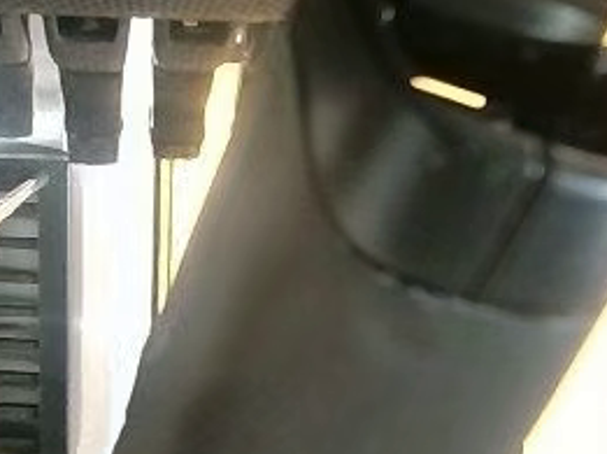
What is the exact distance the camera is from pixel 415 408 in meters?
0.05

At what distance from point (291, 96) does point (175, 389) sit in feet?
0.08

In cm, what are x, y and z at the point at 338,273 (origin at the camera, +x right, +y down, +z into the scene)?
(0.2, 0.3, 4.6)

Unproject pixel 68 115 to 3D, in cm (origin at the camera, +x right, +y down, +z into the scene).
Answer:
(-5.3, -2.5, 15.2)

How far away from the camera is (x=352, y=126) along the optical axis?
0.05 meters

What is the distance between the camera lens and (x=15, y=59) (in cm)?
12.9

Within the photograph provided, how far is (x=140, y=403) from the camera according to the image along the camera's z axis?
0.06 m

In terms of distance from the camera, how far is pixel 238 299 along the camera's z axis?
5.0cm

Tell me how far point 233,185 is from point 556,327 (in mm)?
23

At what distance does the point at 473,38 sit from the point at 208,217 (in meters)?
0.02

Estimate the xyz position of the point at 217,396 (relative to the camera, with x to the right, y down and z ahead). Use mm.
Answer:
(-6, 13, 52)

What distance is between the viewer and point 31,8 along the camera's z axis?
0.09 metres

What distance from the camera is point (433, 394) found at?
0.05 metres

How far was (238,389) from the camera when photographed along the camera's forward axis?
5.1 cm

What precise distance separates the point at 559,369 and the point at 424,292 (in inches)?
0.53

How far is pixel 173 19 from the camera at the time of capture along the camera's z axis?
114mm
